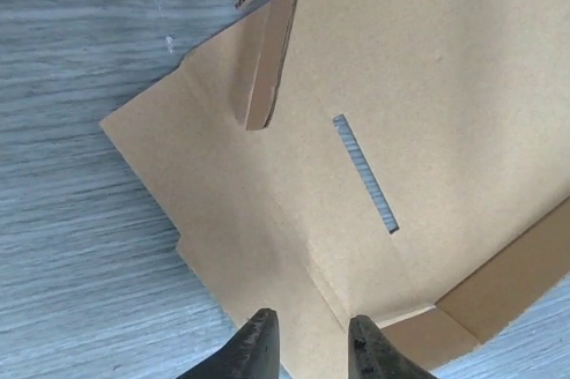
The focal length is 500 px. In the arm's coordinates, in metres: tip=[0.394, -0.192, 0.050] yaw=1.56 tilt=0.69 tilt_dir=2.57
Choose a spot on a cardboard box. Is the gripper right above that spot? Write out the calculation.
Cardboard box: at (538, 95)
Going straight down, the gripper lands at: (276, 286)
Gap right in the image: about 0.109 m
Gap up in the image: about 0.065 m
Image right, in the arm's axes = (cos(yaw), sin(yaw)) = (cos(1.56), sin(1.56)) = (0.011, 1.000)
Image up, in the arm's axes = (-sin(yaw), cos(yaw)) = (-1.000, 0.011)
Move = gap right * image right + gap up * image up = 0.109 * (0.011, 1.000) + 0.065 * (-1.000, 0.011) = (-0.064, 0.110) m
New position = tip + move = (0.394, -0.192) + (-0.064, 0.110) = (0.330, -0.082) m
Distance to move = sqrt((-0.064)^2 + 0.110^2) = 0.127 m
Lined up (within 0.02 m)? 0.127 >= 0.02, so no
